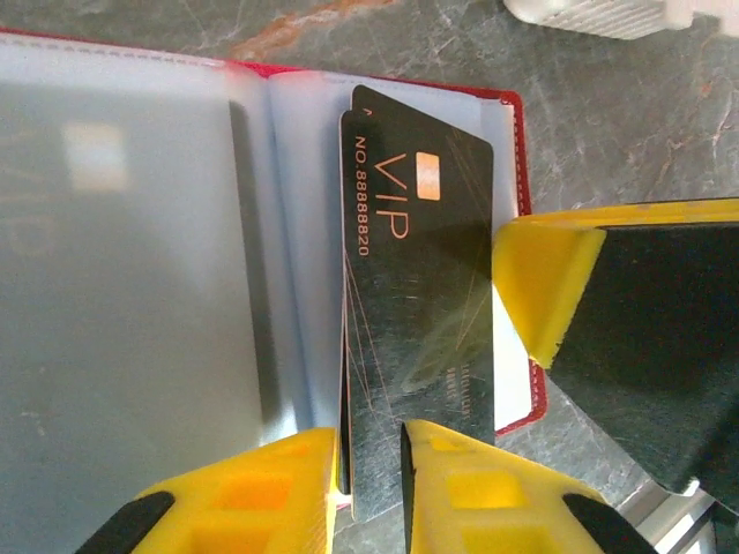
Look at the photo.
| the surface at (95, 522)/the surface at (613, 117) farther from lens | The surface at (613, 117). |
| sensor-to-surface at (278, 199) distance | 3.9 inches. |
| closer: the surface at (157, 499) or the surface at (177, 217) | The surface at (157, 499). |
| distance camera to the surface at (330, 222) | 4.0 inches. |
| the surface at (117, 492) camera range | 3.3 inches. |
